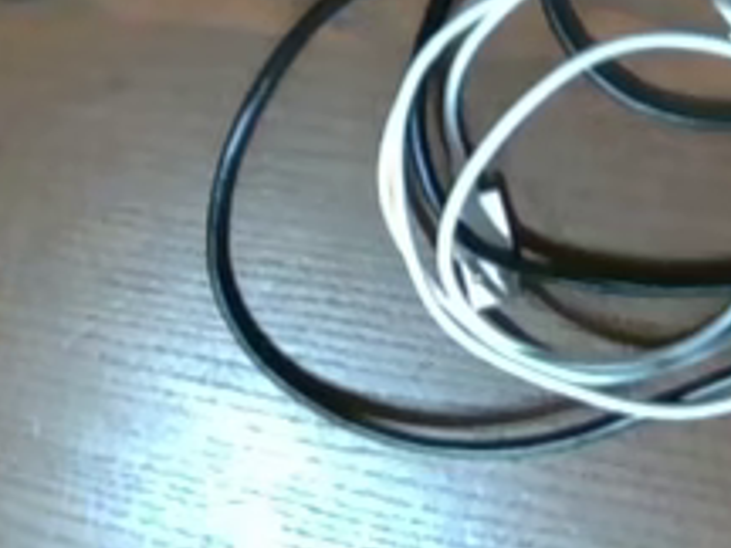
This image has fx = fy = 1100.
1. What's the distance to the surface at [384, 72] from the camera position? Round it.
0.25 m
2. What's the distance to the surface at [573, 231] from the camera position? Round it.
0.26 m
3. What's the distance to the surface at [316, 461] from the camera position? Round it.
0.28 m
4. What's the distance to the surface at [150, 522] from the camera position? Round it.
0.29 m
5. What's the distance to the surface at [499, 194] from the camera position? Round it.
0.25 m
6. What's the distance to the surface at [390, 431] from the camera position? Round it.
0.27 m
7. How far is the surface at [499, 194] from the surface at [573, 231]? Round it.
0.02 m
